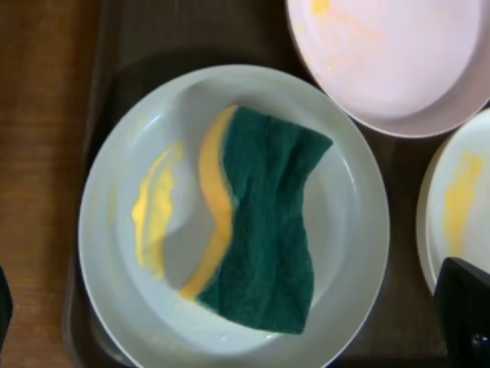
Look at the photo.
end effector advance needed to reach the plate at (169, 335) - 9.6 cm.
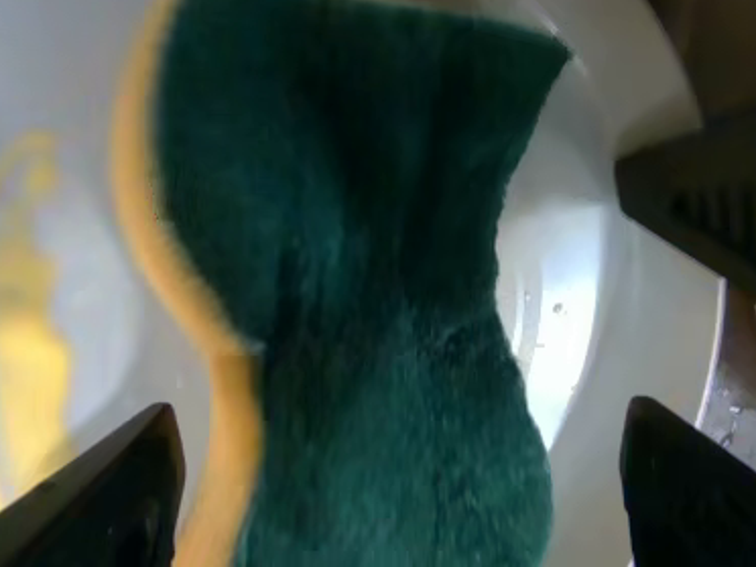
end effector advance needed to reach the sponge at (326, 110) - 2.0 cm.
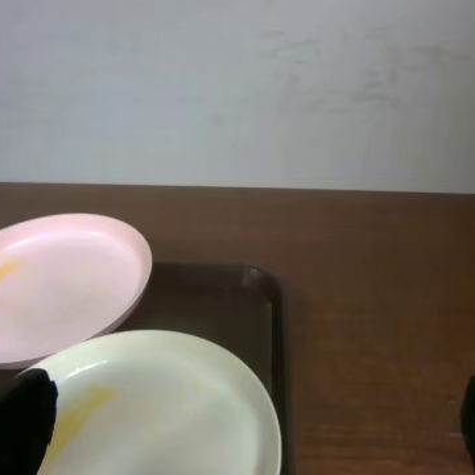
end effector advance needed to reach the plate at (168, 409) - 13.9 cm.
